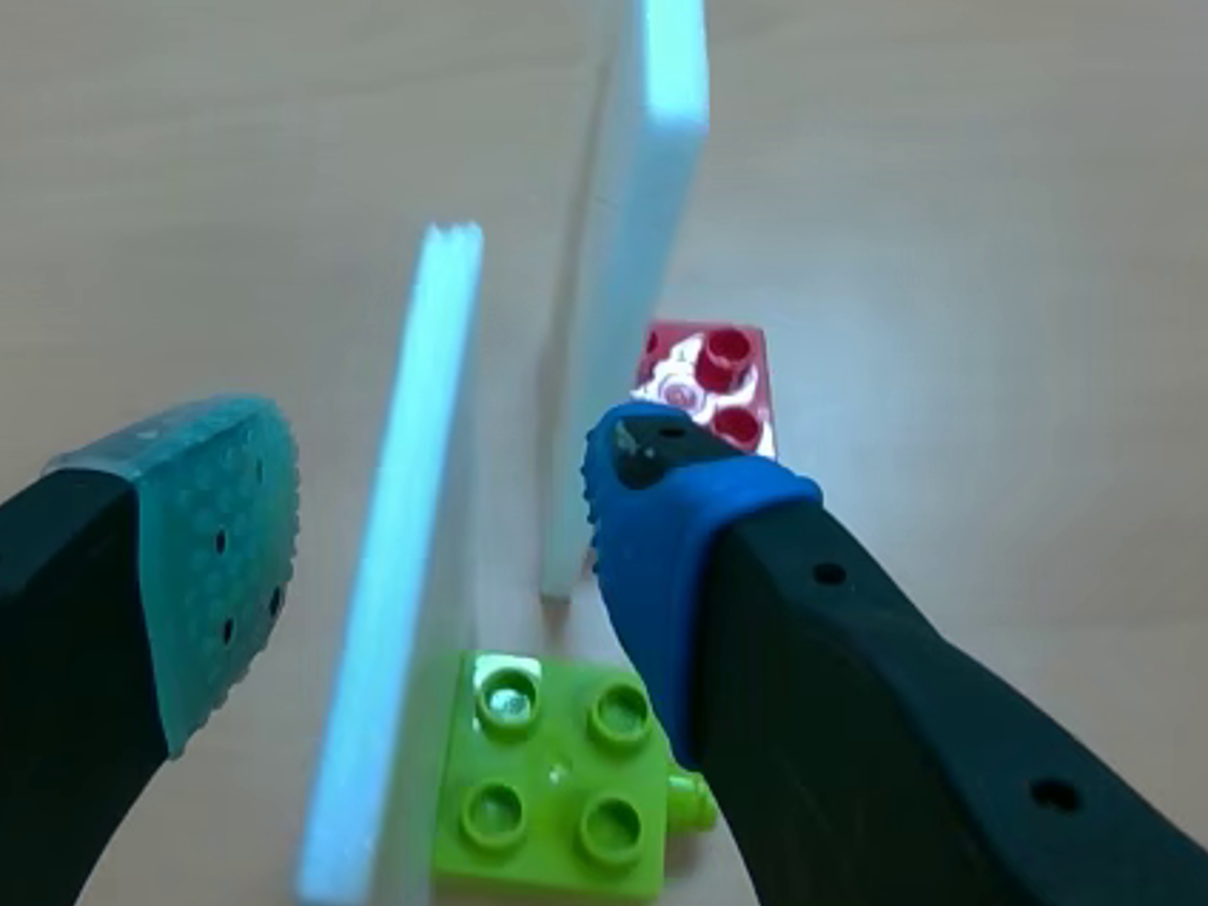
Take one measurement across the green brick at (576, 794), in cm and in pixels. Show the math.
Real span ≈ 3.2 cm
Endpoints: (565, 893), (592, 661)
Span in pixels = √((592 − 565)² + (893 − 661)²) = 234 px
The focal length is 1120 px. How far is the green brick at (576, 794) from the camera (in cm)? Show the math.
Distance = focal length × real span ÷ span in pixels = 1120 × 3.2 ÷ 234 = 15.3 cm
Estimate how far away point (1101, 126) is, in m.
0.26
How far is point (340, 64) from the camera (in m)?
0.27
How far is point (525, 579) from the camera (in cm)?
20.1
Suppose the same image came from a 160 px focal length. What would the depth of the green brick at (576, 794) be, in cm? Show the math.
Distance = focal length × real span ÷ span in pixels = 160 × 3.2 ÷ 234 = 2.2 cm
